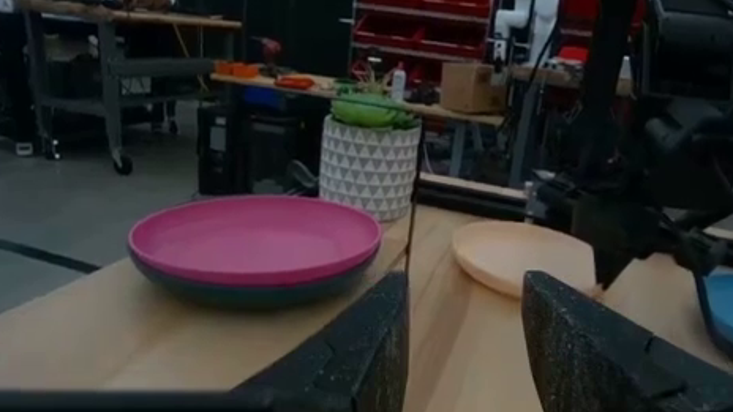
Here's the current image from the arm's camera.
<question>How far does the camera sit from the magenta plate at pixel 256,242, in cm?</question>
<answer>46.8 centimeters.</answer>
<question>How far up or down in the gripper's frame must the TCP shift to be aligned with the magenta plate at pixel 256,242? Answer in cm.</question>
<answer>Down: 13.2 centimeters.</answer>
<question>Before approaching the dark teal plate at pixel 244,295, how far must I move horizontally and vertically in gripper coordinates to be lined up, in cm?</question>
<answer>Left: 14.0 centimeters / down: 12.3 centimeters.</answer>
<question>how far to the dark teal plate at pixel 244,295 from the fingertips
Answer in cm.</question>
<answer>28.7 centimeters.</answer>
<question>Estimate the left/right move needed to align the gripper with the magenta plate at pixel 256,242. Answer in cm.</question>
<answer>Left: 16.9 centimeters.</answer>
